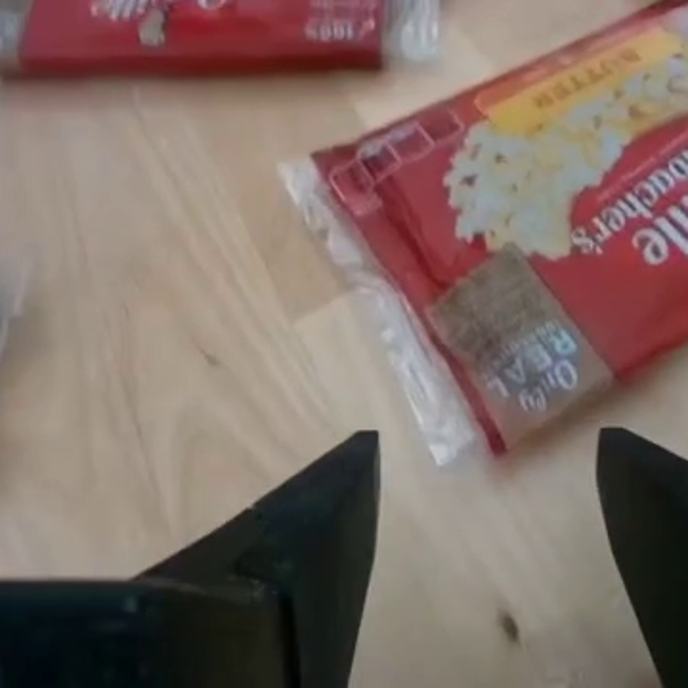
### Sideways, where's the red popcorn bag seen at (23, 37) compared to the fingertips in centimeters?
Roughly 15.0 cm to the left.

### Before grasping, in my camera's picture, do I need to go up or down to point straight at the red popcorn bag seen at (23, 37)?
I'd say up.

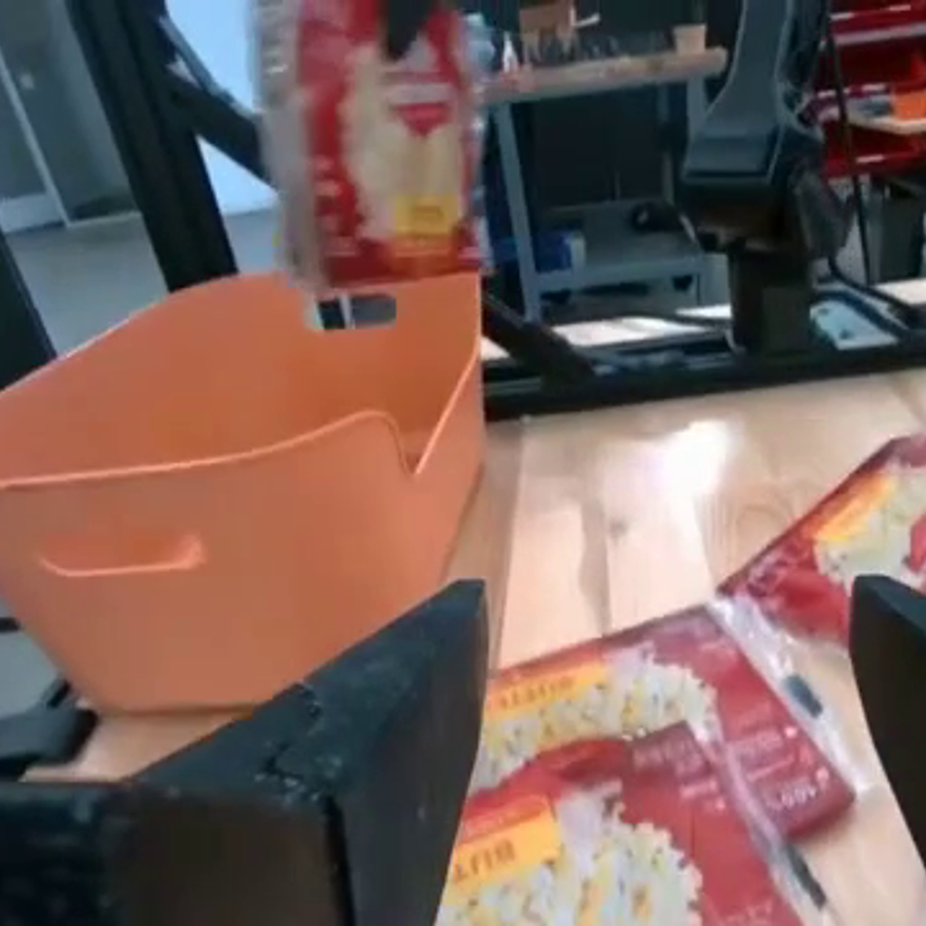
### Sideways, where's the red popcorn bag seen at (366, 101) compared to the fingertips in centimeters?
Roughly 8.5 cm to the left.

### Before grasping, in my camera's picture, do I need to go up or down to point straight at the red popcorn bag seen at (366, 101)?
I'd say up.

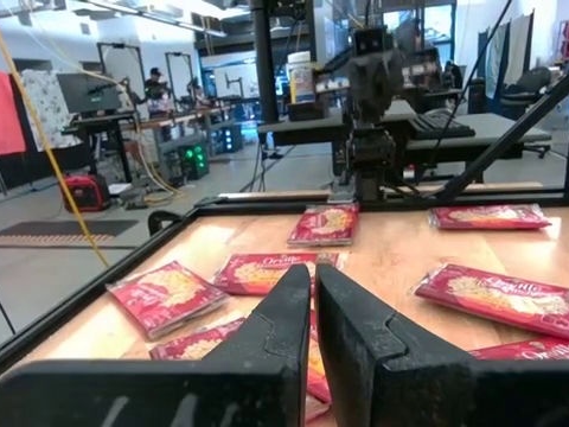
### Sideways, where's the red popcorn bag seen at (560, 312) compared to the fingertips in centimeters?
Roughly 25.5 cm to the right.

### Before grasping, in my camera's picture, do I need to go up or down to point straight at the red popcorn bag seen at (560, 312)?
I'd say down.

